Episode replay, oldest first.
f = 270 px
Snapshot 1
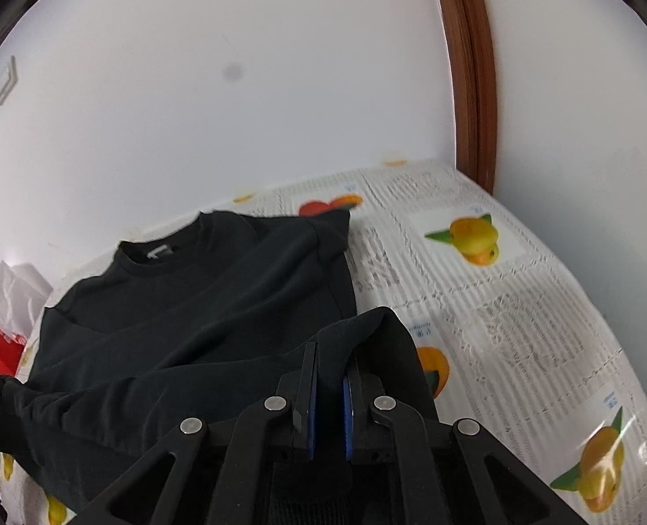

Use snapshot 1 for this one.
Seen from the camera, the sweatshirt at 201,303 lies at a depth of 22.6 cm.
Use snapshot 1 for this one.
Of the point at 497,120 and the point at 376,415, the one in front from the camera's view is the point at 376,415.
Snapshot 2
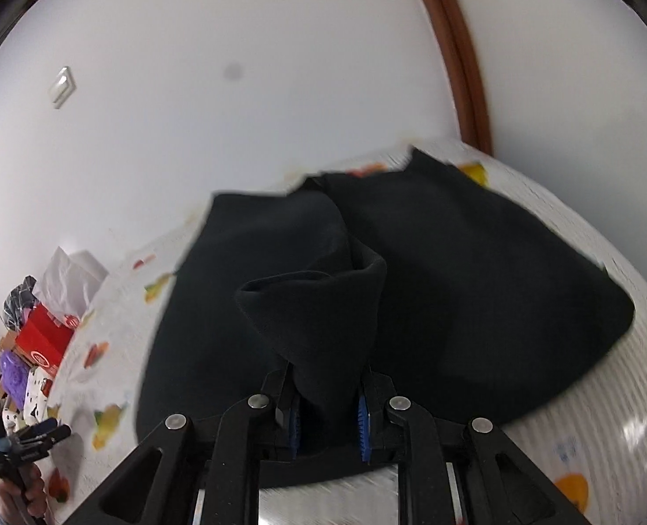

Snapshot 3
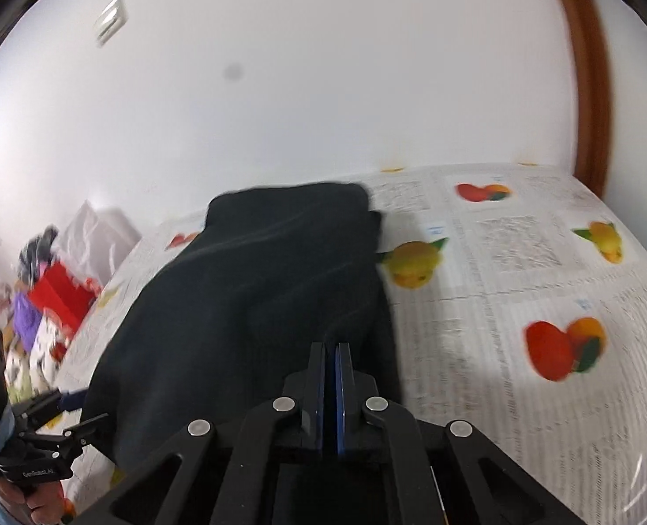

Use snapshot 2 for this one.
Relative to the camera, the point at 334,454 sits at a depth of 12.1 cm.
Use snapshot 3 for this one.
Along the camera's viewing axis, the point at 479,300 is 19.3 cm out.
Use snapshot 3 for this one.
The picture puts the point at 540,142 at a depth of 33.3 cm.
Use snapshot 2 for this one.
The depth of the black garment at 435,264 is 19.4 cm.
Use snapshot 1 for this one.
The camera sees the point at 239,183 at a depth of 41.4 cm.
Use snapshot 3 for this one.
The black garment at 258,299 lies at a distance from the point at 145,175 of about 51.1 cm.
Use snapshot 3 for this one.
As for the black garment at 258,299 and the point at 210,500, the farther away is the black garment at 258,299.
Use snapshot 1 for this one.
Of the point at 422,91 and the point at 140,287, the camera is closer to the point at 140,287.
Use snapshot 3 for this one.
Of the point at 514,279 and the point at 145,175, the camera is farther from the point at 145,175.
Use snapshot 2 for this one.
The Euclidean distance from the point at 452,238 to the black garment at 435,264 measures 3.4 cm.
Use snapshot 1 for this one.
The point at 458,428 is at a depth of 5.8 cm.
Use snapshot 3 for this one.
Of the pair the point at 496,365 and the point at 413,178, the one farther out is the point at 413,178.
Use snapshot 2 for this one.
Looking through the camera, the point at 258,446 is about 6.3 cm away.
